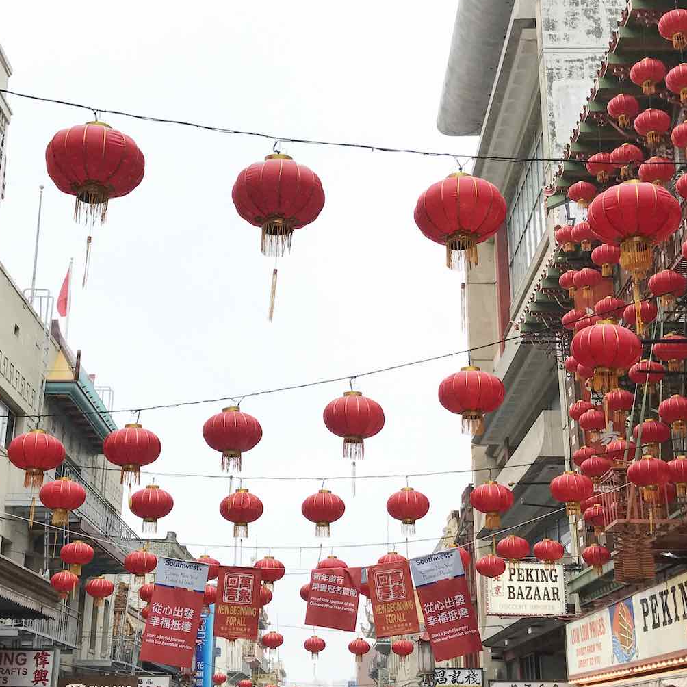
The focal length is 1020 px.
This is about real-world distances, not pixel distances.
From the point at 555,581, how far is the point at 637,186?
16.4m

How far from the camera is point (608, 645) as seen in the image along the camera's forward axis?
66.7 feet

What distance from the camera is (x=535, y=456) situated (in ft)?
99.6

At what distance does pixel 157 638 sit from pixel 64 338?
635 inches

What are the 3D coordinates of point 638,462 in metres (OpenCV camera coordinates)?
(4.38, 1.76, 15.27)

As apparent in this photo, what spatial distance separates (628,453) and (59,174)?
1121 centimetres

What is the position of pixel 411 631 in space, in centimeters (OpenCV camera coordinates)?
(154, 654, 2316)

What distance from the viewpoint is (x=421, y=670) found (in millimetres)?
68052

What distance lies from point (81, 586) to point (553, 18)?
25677 mm

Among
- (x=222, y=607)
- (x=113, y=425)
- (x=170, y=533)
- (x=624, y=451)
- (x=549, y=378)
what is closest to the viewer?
(x=624, y=451)

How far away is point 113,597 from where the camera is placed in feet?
142

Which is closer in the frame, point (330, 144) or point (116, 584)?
point (330, 144)

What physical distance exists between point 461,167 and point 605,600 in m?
15.2

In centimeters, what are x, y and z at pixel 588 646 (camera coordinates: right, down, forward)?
(524, 649, 2200)

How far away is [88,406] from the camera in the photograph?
3498cm

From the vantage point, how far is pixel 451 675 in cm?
3204

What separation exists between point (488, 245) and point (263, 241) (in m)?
37.5

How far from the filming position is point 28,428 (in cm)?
3078

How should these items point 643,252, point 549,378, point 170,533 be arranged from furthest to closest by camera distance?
point 170,533 > point 549,378 > point 643,252

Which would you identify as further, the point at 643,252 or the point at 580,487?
the point at 580,487

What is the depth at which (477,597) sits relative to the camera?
45475 millimetres

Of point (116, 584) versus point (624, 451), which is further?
point (116, 584)

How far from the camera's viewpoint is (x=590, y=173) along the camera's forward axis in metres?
20.4
